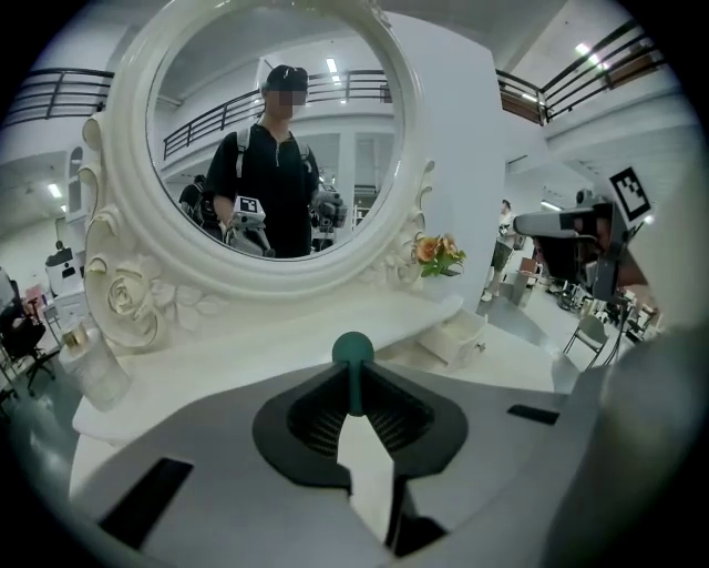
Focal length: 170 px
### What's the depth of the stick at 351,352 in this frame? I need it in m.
0.108

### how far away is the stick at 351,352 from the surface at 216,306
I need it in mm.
208

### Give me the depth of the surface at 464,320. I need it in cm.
36.9

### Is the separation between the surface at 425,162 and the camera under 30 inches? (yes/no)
Yes

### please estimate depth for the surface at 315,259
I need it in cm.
27.2

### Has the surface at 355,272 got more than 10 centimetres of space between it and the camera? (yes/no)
Yes

